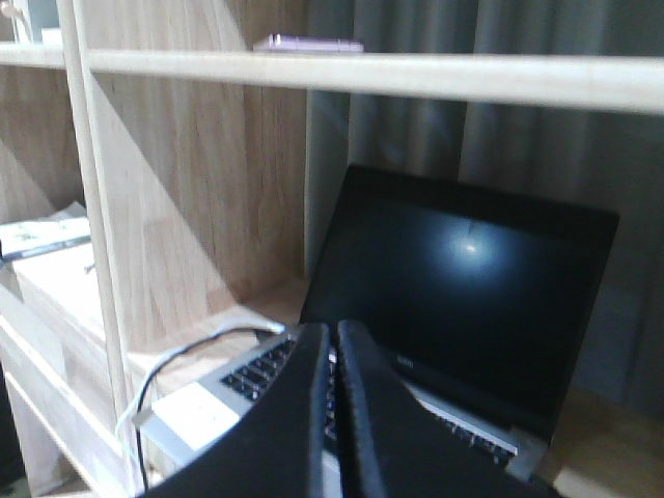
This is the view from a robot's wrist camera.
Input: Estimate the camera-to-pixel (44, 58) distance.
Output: 55.5 cm
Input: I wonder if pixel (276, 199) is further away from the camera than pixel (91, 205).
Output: Yes
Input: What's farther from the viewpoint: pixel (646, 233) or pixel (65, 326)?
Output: Pixel (65, 326)
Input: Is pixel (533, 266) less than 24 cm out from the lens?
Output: No
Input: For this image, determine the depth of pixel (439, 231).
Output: 55.2 cm
